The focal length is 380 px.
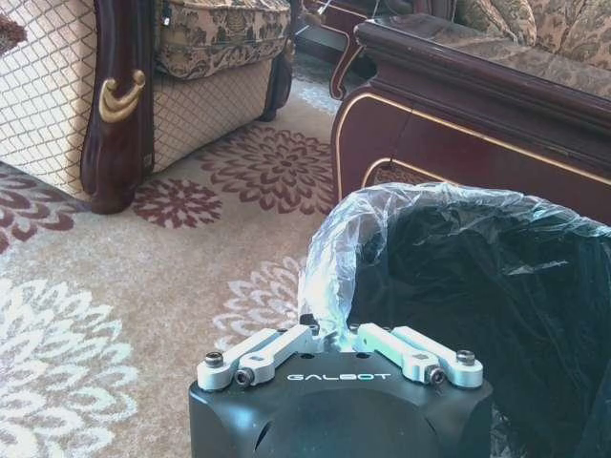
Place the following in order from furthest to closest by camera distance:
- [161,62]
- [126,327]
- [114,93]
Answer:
1. [161,62]
2. [114,93]
3. [126,327]

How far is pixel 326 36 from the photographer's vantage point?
2.481 meters

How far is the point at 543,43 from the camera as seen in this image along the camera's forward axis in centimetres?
187.2

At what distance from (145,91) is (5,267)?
417 millimetres

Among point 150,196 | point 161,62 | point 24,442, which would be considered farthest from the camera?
point 150,196

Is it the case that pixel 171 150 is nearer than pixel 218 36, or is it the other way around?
pixel 218 36

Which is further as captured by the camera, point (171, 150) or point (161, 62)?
point (171, 150)

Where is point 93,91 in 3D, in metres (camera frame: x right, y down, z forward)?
(-0.382, -0.256, 0.666)

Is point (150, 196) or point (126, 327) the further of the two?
point (150, 196)

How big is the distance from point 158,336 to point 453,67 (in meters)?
0.625

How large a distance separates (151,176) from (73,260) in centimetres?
34.5

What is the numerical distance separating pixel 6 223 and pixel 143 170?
0.285m

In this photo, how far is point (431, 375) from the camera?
0.141 m

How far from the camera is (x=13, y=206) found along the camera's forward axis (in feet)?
2.575

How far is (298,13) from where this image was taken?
1.245 m

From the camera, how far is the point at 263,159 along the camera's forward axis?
122.5cm

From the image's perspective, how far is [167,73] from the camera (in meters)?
0.806

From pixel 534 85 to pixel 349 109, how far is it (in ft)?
0.903

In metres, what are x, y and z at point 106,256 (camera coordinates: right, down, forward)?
(-0.397, 0.044, 0.741)

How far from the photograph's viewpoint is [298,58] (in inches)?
95.89

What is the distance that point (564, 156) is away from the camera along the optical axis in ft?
1.852

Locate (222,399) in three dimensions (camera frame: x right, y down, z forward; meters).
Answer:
(-0.030, 0.060, 0.135)

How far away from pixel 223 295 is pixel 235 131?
77.9 cm
